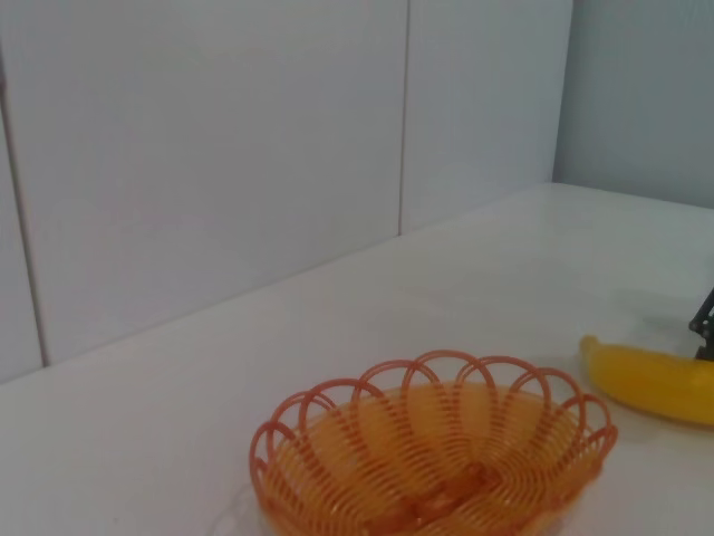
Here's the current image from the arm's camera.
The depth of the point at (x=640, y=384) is 39.9 cm.
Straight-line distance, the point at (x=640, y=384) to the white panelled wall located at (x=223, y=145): 32.2 cm.
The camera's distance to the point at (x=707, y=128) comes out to 83.3 cm.
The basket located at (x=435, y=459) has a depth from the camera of 33.1 cm.
